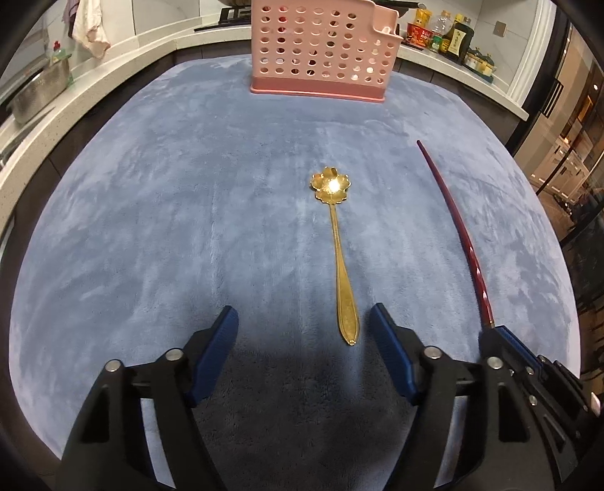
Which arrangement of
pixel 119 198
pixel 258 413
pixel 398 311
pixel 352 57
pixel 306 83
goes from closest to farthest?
pixel 258 413 < pixel 398 311 < pixel 119 198 < pixel 352 57 < pixel 306 83

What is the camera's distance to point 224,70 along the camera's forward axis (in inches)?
11.91

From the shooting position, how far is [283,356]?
4.33 inches

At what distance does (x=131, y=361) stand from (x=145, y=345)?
0.052 ft

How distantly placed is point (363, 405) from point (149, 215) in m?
0.19

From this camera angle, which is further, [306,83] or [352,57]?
[306,83]

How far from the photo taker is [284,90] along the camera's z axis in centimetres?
24.8

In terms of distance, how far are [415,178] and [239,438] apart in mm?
233

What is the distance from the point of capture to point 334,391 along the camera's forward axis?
0.335ft

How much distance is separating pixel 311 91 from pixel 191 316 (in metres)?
0.28

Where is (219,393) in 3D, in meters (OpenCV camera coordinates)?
(-0.043, 0.076, 0.096)

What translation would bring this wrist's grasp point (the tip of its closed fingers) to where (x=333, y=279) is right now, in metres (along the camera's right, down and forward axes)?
(0.019, -0.015, 0.004)

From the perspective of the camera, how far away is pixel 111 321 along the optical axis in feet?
0.34

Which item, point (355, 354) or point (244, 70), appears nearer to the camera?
point (355, 354)

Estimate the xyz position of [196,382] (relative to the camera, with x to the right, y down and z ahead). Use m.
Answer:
(-0.035, 0.046, 0.061)

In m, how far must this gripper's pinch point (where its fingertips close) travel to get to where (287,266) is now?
0.02

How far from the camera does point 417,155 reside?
0.682 ft

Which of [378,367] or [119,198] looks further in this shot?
[119,198]

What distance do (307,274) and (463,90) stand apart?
0.87 metres

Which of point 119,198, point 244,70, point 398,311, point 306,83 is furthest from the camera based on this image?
point 244,70

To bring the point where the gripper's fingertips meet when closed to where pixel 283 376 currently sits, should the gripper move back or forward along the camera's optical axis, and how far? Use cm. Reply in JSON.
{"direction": "back", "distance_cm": 2.6}

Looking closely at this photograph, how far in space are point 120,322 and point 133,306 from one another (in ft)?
0.05

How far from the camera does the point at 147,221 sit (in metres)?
0.14

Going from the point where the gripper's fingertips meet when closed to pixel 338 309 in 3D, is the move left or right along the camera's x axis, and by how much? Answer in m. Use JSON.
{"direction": "right", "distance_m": 0.020}

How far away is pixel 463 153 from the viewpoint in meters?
0.23

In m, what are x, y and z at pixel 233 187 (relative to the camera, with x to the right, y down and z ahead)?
(-0.051, -0.043, 0.163)

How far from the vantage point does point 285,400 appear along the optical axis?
9.8 centimetres
